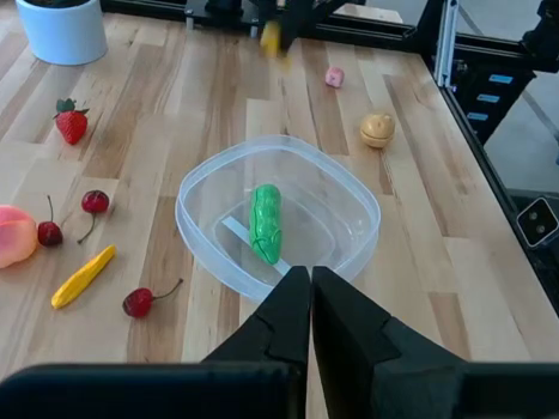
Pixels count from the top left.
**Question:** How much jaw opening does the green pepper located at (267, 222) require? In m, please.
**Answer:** 0.031

